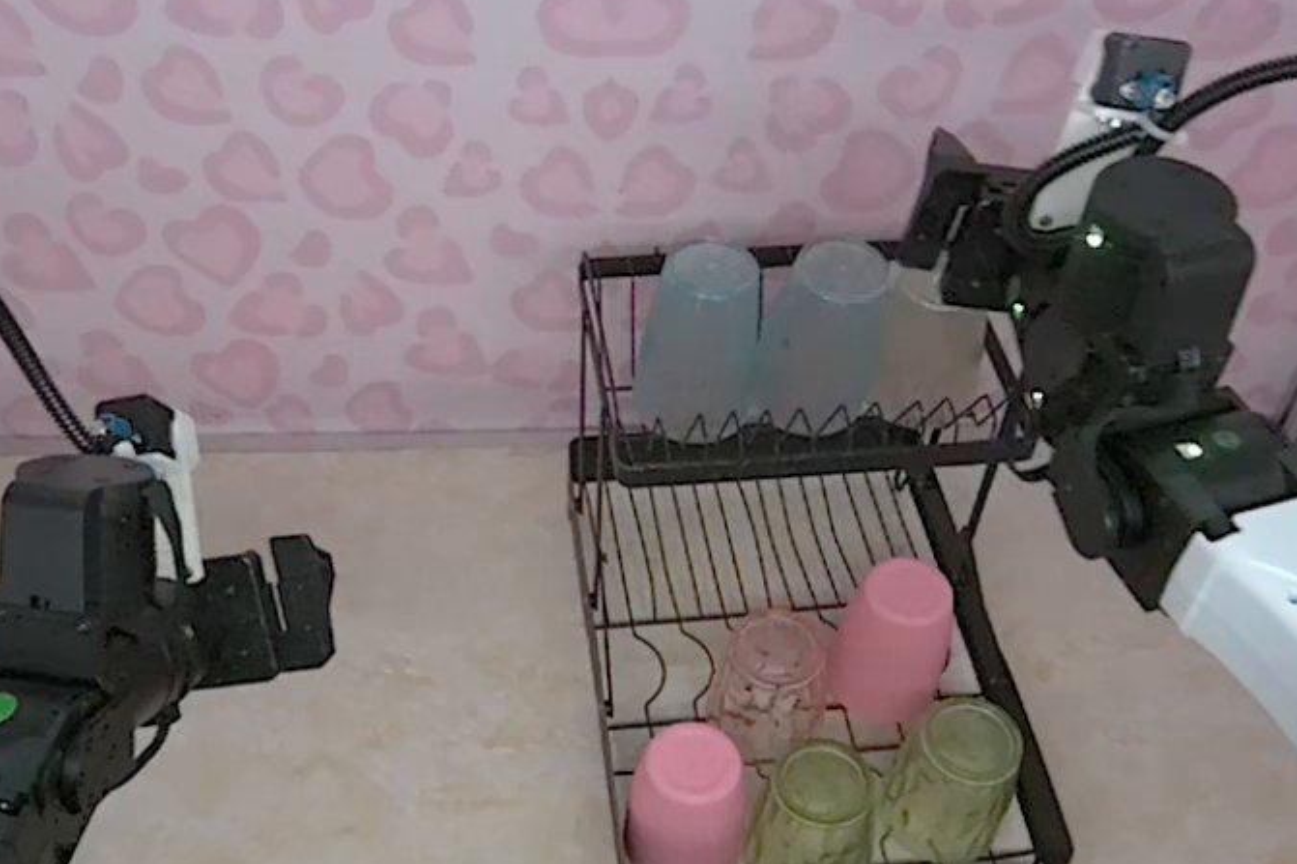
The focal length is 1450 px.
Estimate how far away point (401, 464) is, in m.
1.22
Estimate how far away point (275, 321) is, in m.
1.17
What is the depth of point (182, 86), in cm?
101.3
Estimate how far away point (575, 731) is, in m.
1.04
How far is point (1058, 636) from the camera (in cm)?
109.9
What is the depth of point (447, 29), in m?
0.99
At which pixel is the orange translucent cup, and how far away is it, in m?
(774, 663), 1.017 m
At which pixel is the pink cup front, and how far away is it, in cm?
(691, 785), 87.6 cm
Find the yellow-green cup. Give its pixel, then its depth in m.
(942, 352), 0.950 m
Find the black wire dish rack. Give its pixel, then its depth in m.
(810, 658), 1.039 m
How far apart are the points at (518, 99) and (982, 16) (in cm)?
32.1
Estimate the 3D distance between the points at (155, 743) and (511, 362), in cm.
59.0
